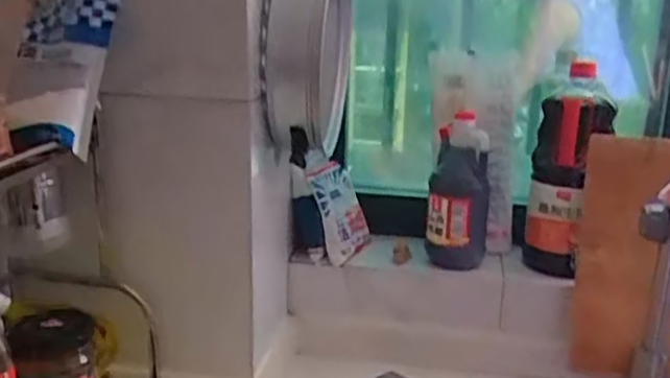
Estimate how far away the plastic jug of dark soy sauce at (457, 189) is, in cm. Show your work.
Endpoints: (464, 110), (453, 270)
Real size ≈ 22.1 cm
Size in pixels = √((464 − 453)² + (270 − 110)²) = 160 px
Focal length ≈ 720 px
Distance = focal length × real size / size in pixels = 720 × 22.1 / 160 = 99.5 cm
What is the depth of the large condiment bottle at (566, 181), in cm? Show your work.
Endpoints: (589, 59), (548, 274)
Real size ≈ 29.4 cm
Size in pixels = √((589 − 548)² + (274 − 59)²) = 219 px
Distance = focal length × real size / size in pixels = 720 × 29.4 / 219 = 96.7 cm
